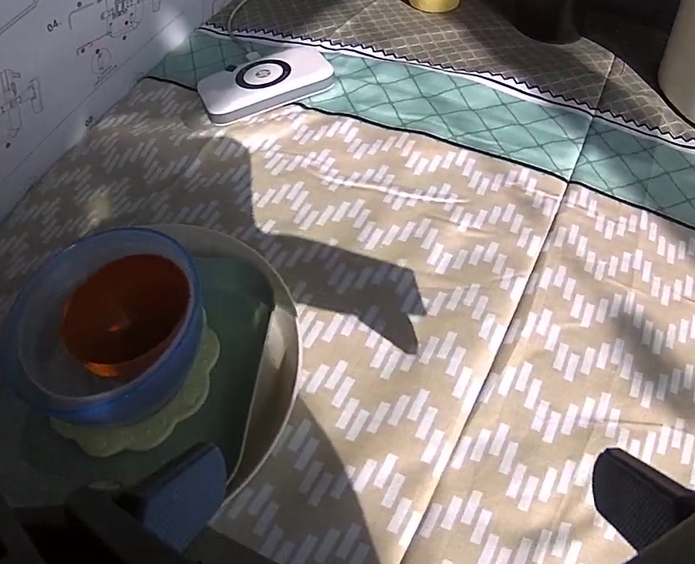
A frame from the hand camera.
Prompt: what is distance of pixel 575,483 to the camera
Response: approximately 23.5 centimetres

Prompt: How far is pixel 527,432 from pixel 298,221?
Response: approximately 18.3 centimetres

Prompt: Please verify whether the lens is less than 80 centimetres from pixel 674,75. Return a boolean.
Response: true

Prompt: Now determine: pixel 527,432 or pixel 298,221, which is farther from the camera?
Response: pixel 298,221

Prompt: Straight-line distance, pixel 575,483 to pixel 173,105?
Response: approximately 39.9 centimetres

Prompt: How far back from the lens is pixel 173,105?
Response: approximately 44.2 centimetres

